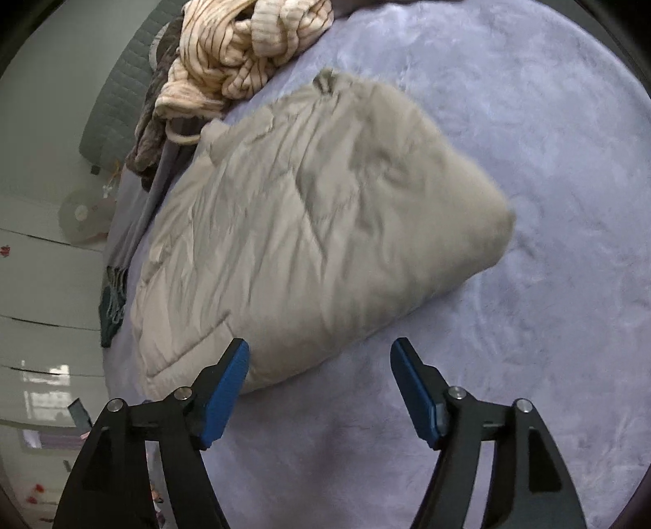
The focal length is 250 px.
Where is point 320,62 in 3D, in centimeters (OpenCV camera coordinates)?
(-0.5, -27.5, 26.4)

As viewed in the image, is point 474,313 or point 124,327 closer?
point 474,313

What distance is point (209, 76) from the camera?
338 mm

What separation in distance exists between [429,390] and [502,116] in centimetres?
18.7

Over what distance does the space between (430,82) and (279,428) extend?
333 millimetres

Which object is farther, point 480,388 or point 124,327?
point 124,327

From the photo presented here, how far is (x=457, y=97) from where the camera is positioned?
0.151m

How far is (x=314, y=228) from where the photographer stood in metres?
0.144

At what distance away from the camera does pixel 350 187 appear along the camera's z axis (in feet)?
0.456

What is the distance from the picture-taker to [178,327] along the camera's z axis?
0.643 ft

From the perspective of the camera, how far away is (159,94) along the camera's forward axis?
315 mm

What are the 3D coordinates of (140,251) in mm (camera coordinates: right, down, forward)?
(-527, -46, 585)

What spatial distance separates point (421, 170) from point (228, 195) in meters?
0.160

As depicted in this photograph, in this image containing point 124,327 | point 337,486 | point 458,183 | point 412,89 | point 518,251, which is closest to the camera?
point 458,183

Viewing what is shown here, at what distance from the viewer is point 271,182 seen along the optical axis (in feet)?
0.579

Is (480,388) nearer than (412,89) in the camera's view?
Yes

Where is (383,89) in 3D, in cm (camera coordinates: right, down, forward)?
(4.2, -12.5, 14.6)

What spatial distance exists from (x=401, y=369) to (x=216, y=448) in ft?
0.949

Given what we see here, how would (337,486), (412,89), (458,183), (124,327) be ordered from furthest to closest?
1. (124,327)
2. (412,89)
3. (337,486)
4. (458,183)

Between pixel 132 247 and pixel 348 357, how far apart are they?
2.587ft

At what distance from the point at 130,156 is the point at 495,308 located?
708 mm

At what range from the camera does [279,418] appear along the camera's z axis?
0.624 ft

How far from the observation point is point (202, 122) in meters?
0.419
